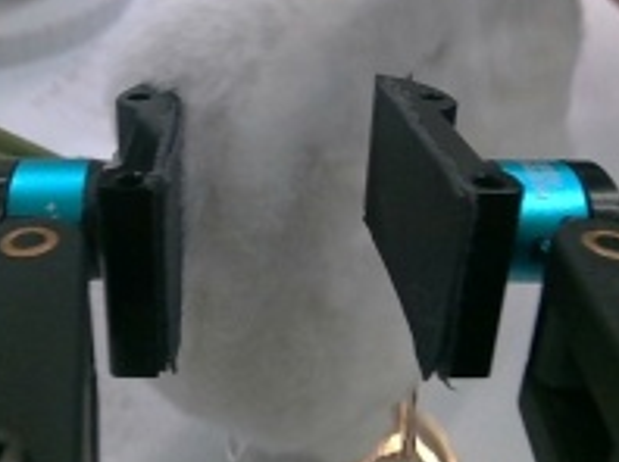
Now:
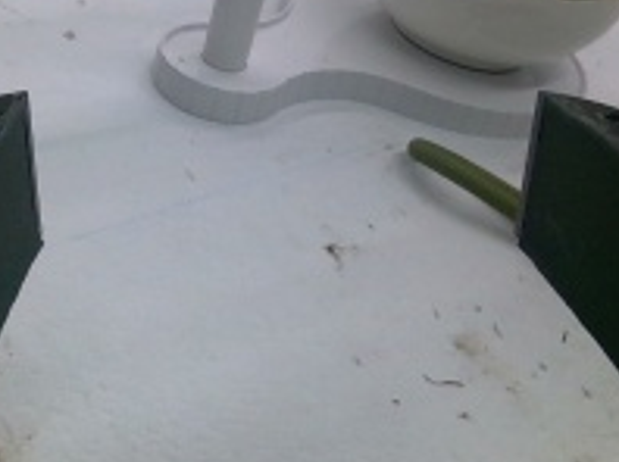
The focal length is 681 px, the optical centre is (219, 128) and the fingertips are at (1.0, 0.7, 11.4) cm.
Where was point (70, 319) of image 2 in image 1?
out of view
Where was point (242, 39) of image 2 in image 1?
out of view
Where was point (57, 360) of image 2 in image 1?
out of view
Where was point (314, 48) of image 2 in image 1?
out of view
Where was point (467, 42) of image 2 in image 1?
out of view
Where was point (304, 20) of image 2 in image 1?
out of view
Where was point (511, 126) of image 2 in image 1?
[32, 47]
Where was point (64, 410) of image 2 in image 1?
out of view
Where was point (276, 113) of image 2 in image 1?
out of view
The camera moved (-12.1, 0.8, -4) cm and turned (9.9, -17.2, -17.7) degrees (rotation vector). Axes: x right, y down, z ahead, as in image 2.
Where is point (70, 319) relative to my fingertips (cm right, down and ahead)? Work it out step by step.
Same point in image 1: out of view, so can't triangulate
Estimated depth ≈ 18.9 cm
Right of the camera = (x − centre x) × depth / focal length = (70 − 219) × 18.9 / 681 = -4.1 cm
Down from the camera = (y − centre y) × depth / focal length = (319 − 128) × 18.9 / 681 = 5.3 cm
Offset = (right, down, depth) − fingertips = (-4.1, 5.3, 18.9) − (1.0, 0.7, 11.4) = (-5.1, 4.6, 7.5) cm
Is that point where the fingertips would close? no
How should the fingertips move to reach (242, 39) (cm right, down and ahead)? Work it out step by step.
Same point in image 1: out of view, so can't triangulate
Estimated depth ≈ 28.3 cm
Right of the camera = (x − centre x) × depth / focal length = (242 − 219) × 28.3 / 681 = 1.0 cm
Down from the camera = (y − centre y) × depth / focal length = (39 − 128) × 28.3 / 681 = -3.7 cm
Offset = (right, down, depth) − fingertips = (1.0, -3.7, 28.3) − (1.0, 0.7, 11.4) = (0.0, -4.4, 16.9) cm
Is that point where the fingertips would close? no
